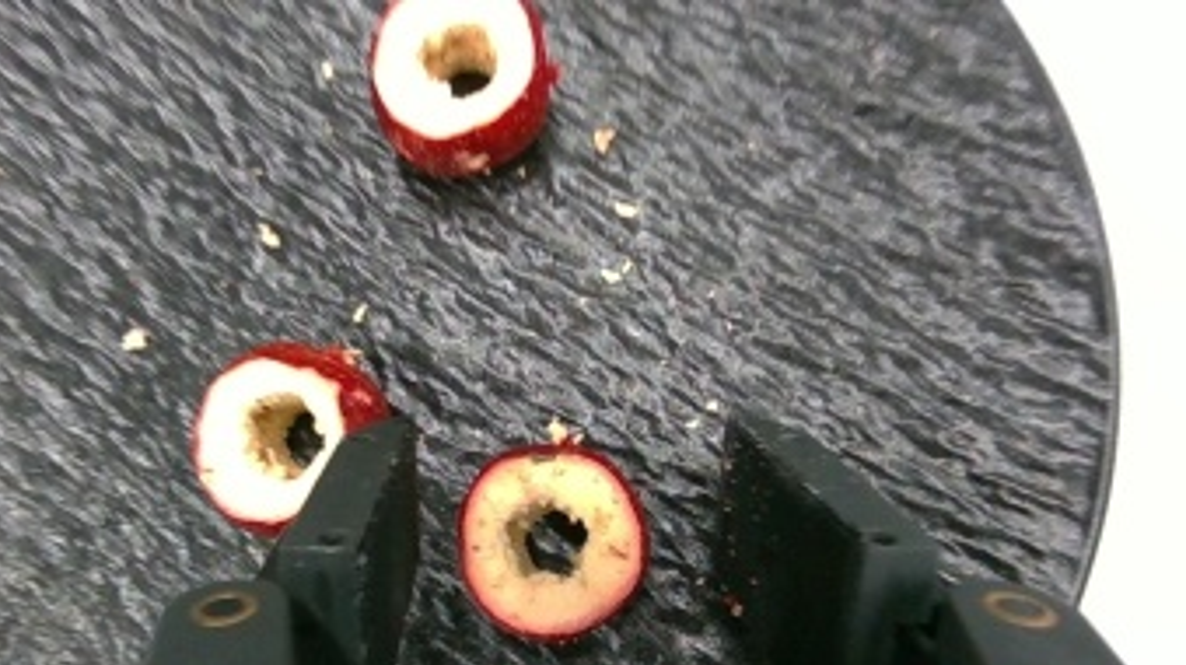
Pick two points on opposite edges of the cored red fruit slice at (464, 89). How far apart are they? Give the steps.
Actual size ≈ 2.8 cm
Edges: (372, 89), (551, 89)
Size in pixels = 551 - 372 = 179 px
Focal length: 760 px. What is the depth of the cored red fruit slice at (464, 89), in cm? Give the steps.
Depth = focal length * actual size / size in pixels = 760 * 2.8 / 179 = 11.9 cm
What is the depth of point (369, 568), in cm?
7.3
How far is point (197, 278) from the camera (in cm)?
13.7
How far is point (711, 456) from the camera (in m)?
0.12
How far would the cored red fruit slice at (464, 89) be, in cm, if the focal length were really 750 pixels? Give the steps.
Depth = focal length * actual size / size in pixels = 750 * 2.8 / 179 = 11.7 cm
